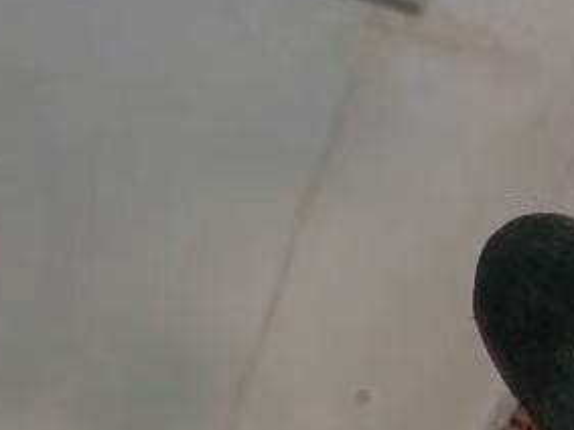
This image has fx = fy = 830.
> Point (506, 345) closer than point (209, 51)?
yes
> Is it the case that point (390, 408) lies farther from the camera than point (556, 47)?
yes
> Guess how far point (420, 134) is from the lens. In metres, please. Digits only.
0.644
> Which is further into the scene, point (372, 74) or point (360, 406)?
point (360, 406)
